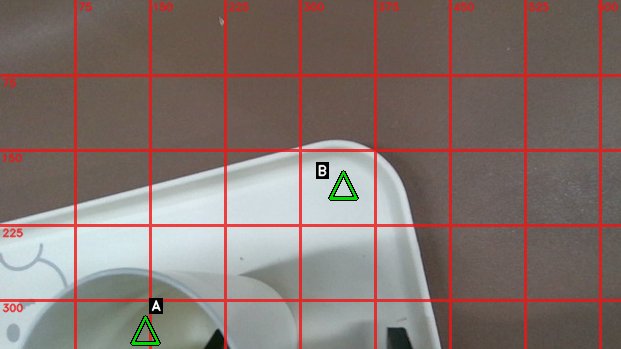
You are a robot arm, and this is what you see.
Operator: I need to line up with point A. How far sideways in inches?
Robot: 2.8 to the left
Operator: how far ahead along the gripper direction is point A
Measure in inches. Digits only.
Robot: 0.3
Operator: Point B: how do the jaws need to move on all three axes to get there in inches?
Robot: 0.6 to the right / 2.5 up / 1.2 forward
